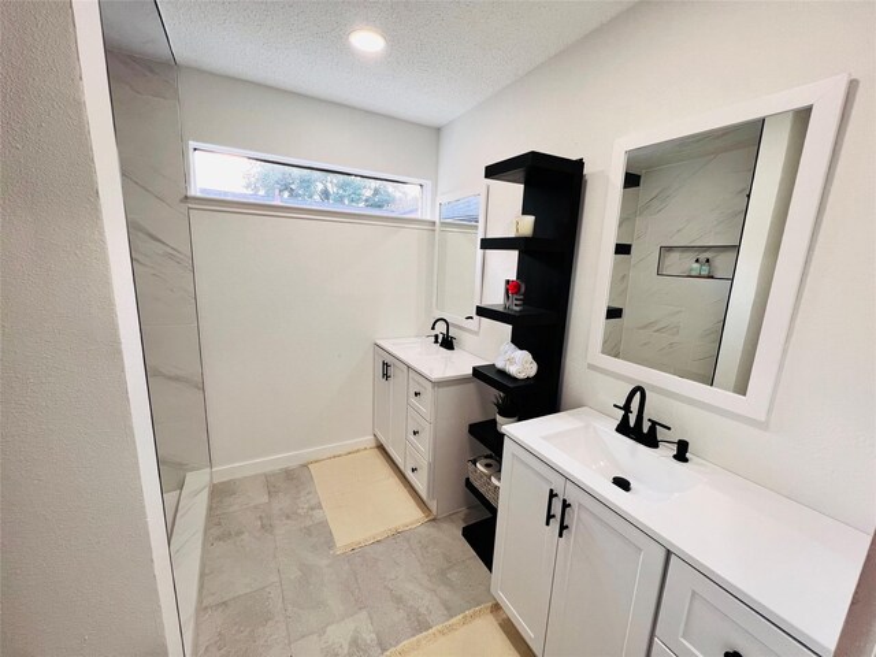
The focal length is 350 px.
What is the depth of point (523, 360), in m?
1.697
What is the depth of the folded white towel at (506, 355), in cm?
177.2
